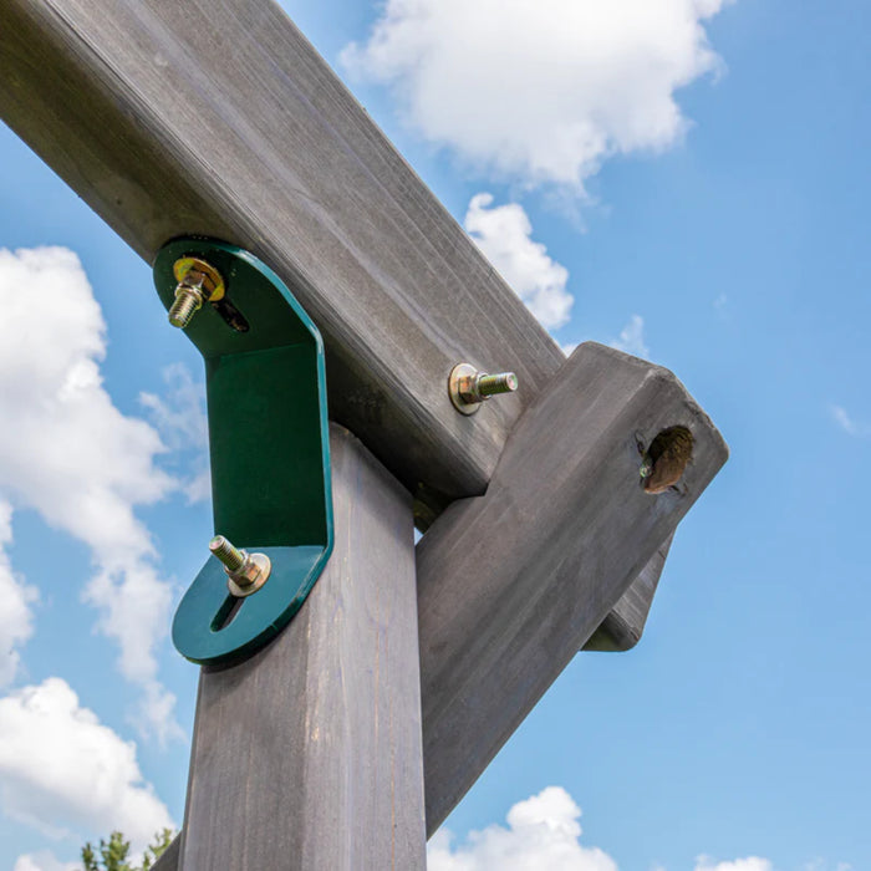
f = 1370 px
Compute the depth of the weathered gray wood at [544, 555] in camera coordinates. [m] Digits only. 0.662
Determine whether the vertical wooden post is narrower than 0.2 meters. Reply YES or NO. YES
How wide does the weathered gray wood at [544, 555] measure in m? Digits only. 0.093
